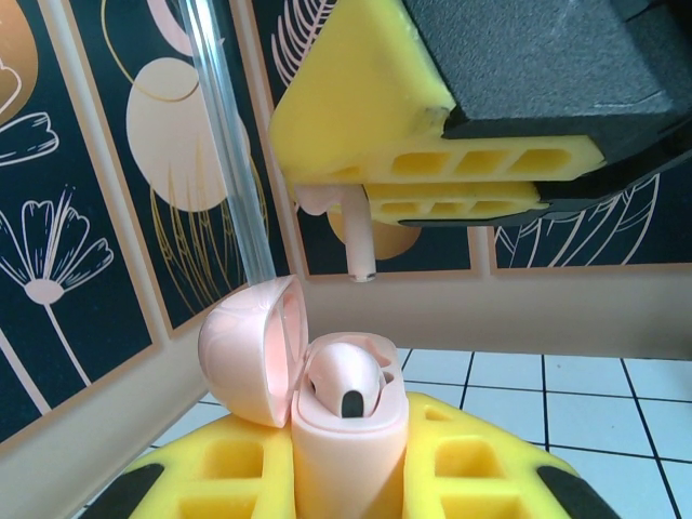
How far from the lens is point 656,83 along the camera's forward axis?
66 millimetres

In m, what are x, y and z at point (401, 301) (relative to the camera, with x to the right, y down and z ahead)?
(0.105, 0.071, 0.781)

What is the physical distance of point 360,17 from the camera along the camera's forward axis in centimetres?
7.3

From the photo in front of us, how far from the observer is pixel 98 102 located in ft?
1.890

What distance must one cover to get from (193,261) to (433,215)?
0.667 m

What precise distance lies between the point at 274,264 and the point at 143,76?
0.398m

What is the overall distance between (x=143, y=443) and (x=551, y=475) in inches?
26.46

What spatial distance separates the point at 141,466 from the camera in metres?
0.070

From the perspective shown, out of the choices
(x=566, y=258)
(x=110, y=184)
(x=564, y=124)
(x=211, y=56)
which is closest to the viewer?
(x=564, y=124)

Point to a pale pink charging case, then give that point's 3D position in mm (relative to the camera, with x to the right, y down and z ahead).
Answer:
[346, 460], at (0, 33, 70)

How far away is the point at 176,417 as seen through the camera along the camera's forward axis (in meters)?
0.657

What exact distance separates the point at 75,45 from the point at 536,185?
0.651 metres

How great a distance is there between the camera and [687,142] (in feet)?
0.279

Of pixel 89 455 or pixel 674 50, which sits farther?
pixel 89 455

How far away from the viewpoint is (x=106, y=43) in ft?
1.936

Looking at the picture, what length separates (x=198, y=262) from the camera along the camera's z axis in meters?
0.734

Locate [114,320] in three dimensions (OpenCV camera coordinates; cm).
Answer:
(-31.5, 8.1, 58.3)

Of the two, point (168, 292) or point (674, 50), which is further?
point (168, 292)
